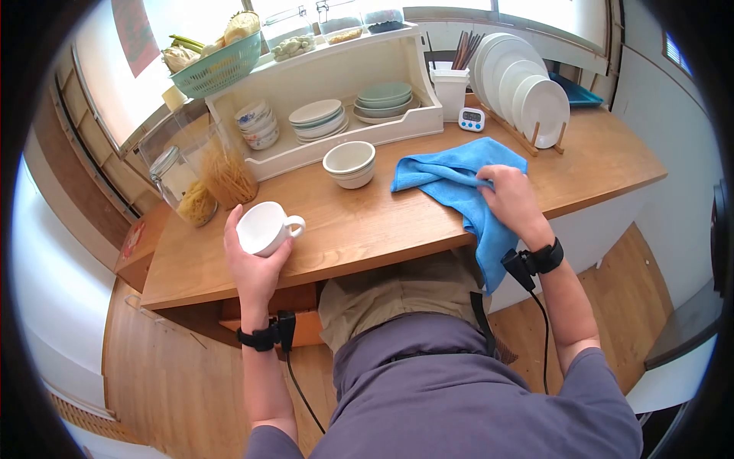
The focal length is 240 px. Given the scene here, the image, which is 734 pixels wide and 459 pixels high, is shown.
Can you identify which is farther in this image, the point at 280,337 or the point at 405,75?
the point at 405,75

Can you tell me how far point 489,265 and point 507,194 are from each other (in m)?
0.125

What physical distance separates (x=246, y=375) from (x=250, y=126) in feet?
2.030

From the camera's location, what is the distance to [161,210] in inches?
27.13

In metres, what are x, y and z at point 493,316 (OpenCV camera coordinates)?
(0.607, 0.391, 1.008)

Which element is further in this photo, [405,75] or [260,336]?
[405,75]

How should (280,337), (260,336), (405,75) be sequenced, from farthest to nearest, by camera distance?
(405,75) > (280,337) > (260,336)

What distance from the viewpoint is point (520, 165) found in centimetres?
38.3

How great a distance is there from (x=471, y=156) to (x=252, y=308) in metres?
0.466

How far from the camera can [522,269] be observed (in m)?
0.299

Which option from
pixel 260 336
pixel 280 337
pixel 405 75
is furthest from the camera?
pixel 405 75

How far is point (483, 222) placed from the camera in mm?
346

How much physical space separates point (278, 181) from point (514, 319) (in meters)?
1.180

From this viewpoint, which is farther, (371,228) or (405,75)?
(405,75)

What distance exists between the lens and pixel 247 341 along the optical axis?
11.69 inches

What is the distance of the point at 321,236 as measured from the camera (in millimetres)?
409

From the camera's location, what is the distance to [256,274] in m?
0.304

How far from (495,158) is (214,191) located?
63.0 cm

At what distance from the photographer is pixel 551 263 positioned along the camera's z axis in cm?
25.0

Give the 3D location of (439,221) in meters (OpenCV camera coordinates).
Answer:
(0.113, -0.028, 0.379)

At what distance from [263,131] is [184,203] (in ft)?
0.992

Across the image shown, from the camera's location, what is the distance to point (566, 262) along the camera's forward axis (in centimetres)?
25.0

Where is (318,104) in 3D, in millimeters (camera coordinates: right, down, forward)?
(-140, -357, 543)
